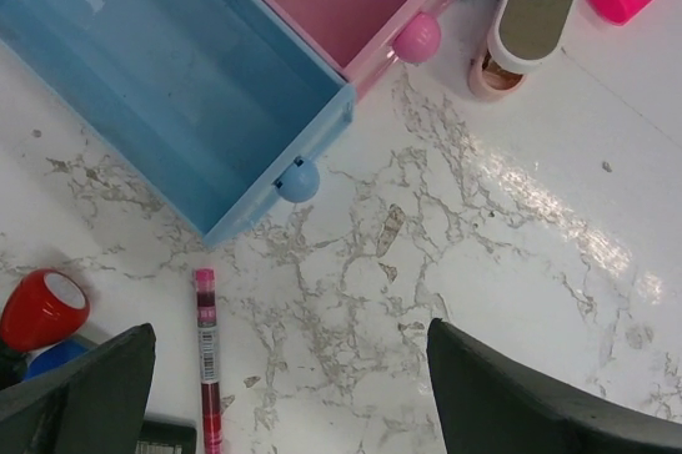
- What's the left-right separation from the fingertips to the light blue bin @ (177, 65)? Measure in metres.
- Left 0.055 metres
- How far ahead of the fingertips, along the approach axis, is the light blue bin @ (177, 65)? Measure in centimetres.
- Approximately 14.8 centimetres
